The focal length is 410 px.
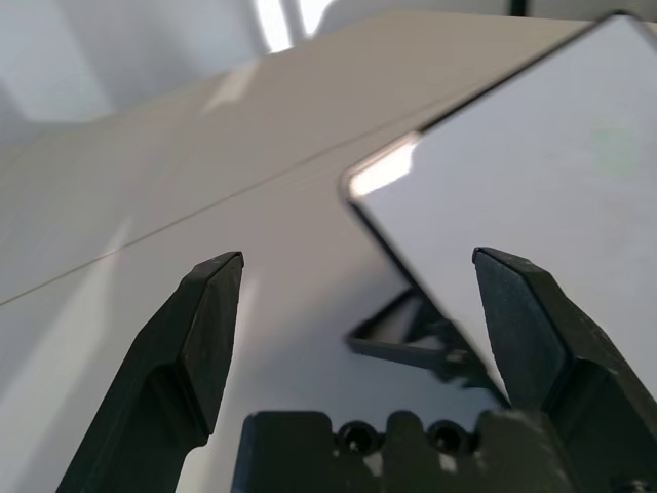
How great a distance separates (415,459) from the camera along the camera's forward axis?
5.8cm

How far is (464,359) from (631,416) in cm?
10.8

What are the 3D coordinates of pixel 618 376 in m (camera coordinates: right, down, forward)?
(0.053, 0.023, 0.074)

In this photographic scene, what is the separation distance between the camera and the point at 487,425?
0.060 metres

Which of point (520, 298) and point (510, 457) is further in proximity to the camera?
point (520, 298)

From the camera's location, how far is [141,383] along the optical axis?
0.243 feet

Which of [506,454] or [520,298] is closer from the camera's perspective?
[506,454]

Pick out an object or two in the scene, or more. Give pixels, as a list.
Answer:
- black triangular bracket (394, 348)

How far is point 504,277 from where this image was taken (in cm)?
10.9

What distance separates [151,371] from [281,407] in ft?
0.617

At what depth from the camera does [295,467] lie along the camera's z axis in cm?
5.7

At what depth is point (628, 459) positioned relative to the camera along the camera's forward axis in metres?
0.069

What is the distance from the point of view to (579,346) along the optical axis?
8.1 centimetres

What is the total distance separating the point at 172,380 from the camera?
0.266ft

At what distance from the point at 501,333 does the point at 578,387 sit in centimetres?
2.9

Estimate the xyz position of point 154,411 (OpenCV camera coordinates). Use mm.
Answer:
(-34, 31, 78)

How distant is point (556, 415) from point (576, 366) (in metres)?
0.013

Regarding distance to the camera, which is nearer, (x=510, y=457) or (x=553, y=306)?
(x=510, y=457)
